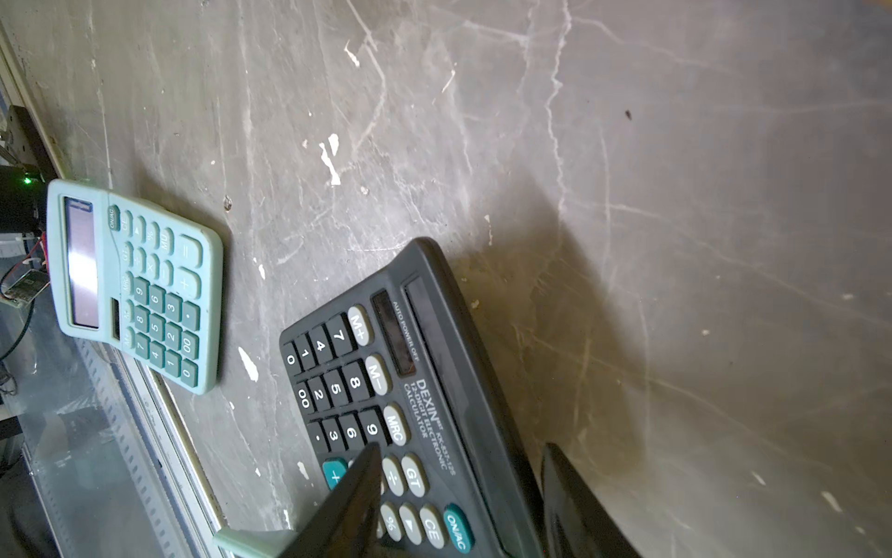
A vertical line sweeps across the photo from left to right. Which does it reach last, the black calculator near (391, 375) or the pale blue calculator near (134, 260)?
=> the black calculator
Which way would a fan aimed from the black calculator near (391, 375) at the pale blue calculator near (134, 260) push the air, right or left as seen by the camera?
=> left
